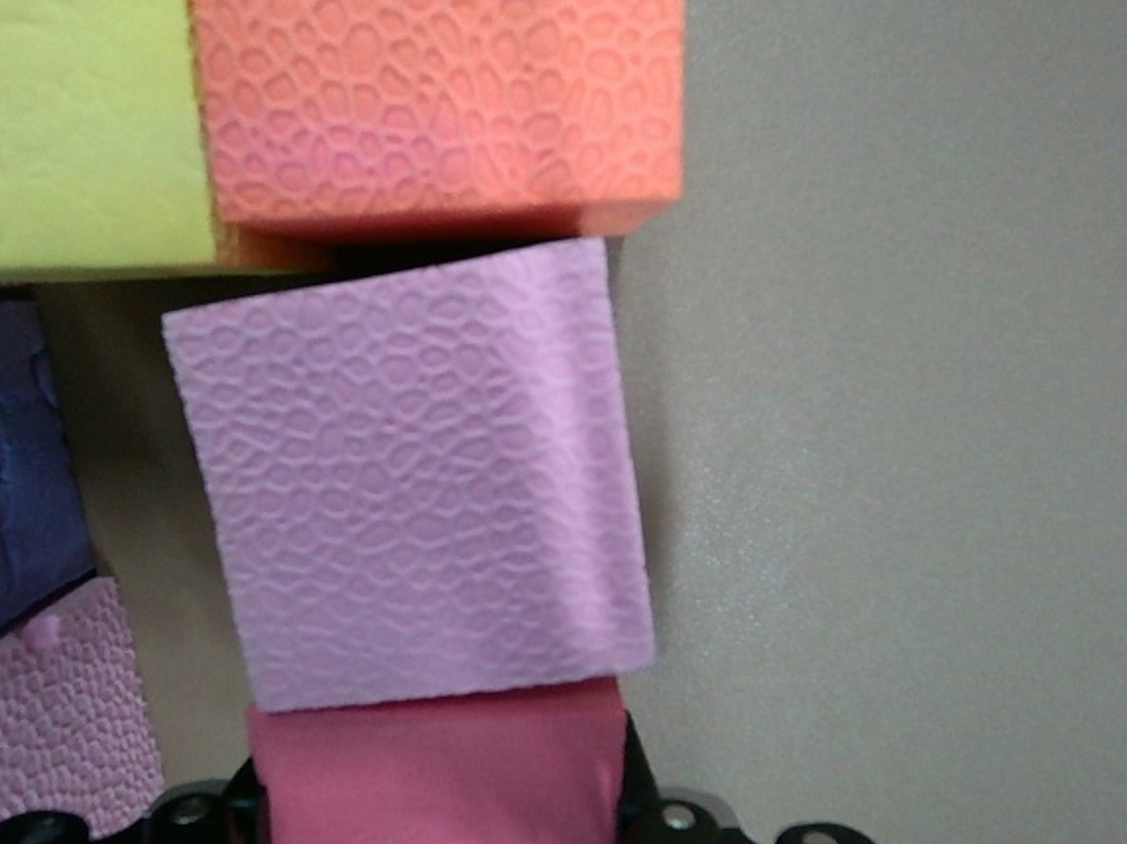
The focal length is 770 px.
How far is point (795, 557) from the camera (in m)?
0.168
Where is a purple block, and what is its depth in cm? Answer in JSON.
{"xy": [417, 482], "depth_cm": 10.3}
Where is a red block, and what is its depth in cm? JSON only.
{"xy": [431, 815], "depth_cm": 12.3}
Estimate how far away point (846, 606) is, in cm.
17.0
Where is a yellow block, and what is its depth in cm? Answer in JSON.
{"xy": [30, 128], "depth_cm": 9.9}
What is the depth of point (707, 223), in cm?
15.2
